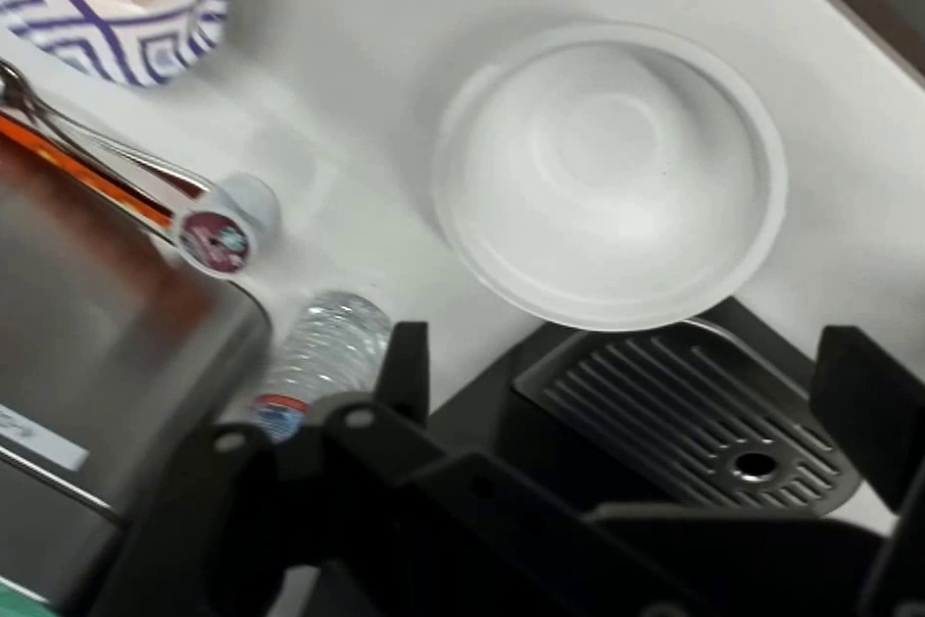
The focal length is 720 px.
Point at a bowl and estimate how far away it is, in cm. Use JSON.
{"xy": [610, 174], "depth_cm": 36.7}
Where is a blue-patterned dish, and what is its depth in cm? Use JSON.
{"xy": [131, 41], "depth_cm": 35.0}
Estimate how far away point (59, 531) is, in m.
0.332
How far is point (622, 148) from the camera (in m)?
0.358
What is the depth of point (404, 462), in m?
0.102
